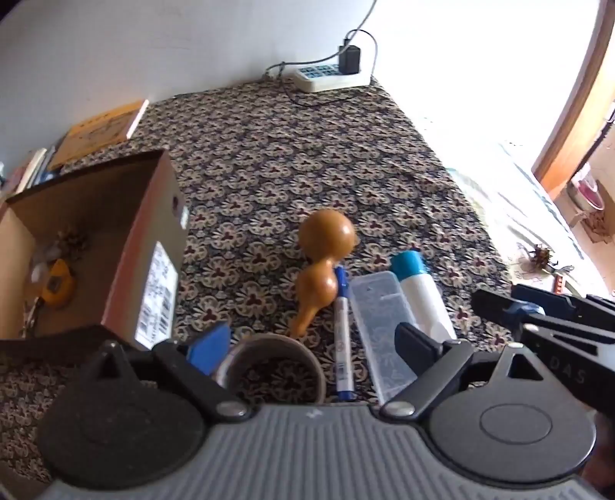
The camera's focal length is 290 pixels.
Estimate the distance between the camera and the spot at x=269, y=209. [inches]
14.0 in
Estimate the distance between the camera and the spot at x=408, y=285. [inches]
10.9 in
Estimate the distance between the camera and the spot at x=444, y=101. [inches]
28.8 in
